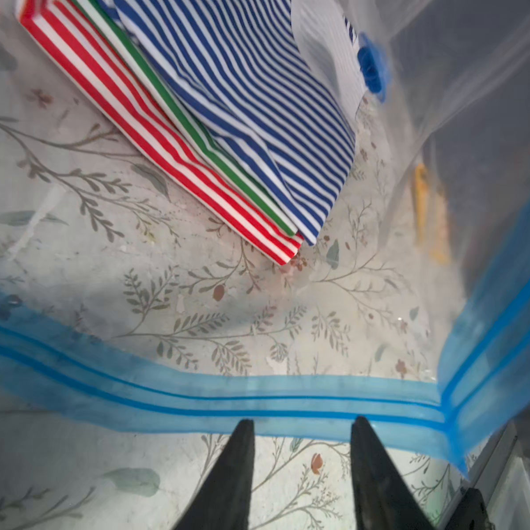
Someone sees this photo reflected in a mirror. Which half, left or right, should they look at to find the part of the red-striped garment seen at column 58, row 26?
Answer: Right.
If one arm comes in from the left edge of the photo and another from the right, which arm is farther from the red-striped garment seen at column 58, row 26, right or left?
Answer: Right.
